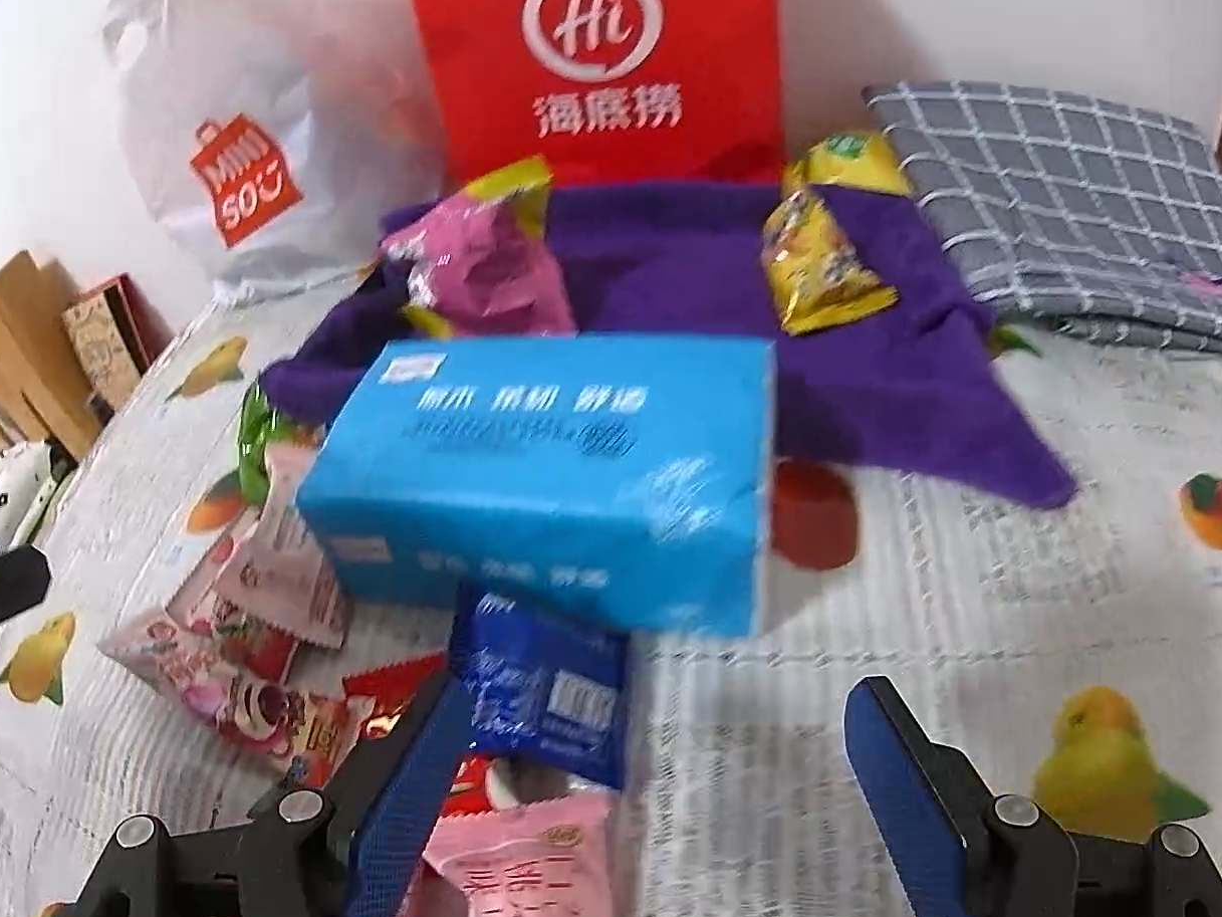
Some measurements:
**Question:** Does moving the grey checked cloth located at 1087,216 to the image centre require decreasing its x-coordinate?
**Answer:** yes

**Question:** Which way should the camera pan to bring the purple towel located at 898,389 to the centre of the view, right or left?
**Answer:** right

